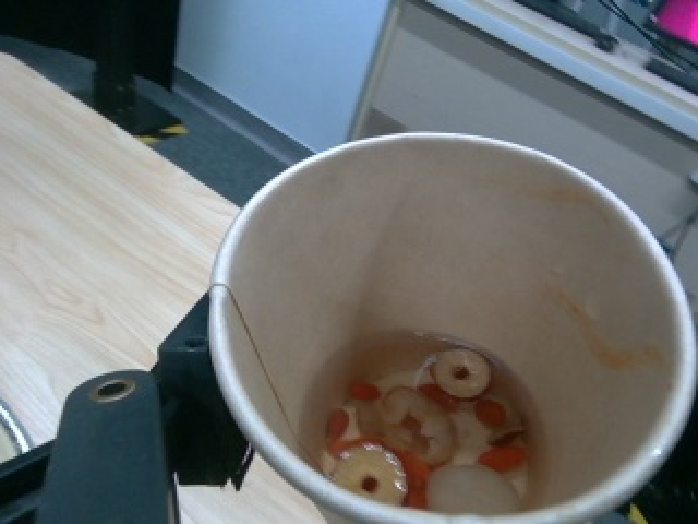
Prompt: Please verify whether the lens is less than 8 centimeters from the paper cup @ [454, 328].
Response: No

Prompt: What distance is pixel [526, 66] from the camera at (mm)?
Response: 1216 millimeters

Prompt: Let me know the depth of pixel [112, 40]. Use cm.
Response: 145.7 centimeters

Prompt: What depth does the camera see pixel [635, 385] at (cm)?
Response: 7.4 centimeters

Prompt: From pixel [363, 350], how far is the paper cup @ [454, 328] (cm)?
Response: 2.8 centimeters

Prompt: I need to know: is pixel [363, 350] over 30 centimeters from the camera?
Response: No

